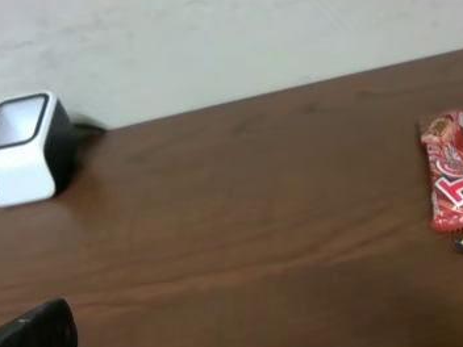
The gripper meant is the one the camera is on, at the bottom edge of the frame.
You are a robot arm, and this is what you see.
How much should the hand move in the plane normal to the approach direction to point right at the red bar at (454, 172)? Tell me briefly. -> It's 14 cm right and 7 cm down.
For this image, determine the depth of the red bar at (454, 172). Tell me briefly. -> Depth: 35 cm.
